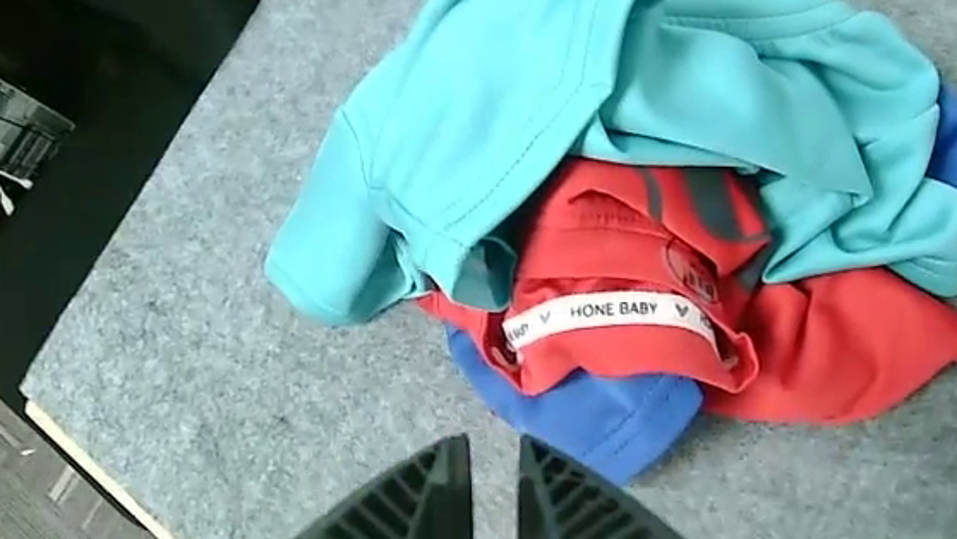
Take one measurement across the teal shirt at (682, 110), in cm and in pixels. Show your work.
True size ≈ 22.1 cm
Opposite edges: (330, 127), (935, 99)
Size in the image = √((935 - 330)² + (127 - 99)²) = 606 px
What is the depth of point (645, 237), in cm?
23.9
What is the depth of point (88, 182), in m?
0.848
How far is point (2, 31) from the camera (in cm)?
160.4
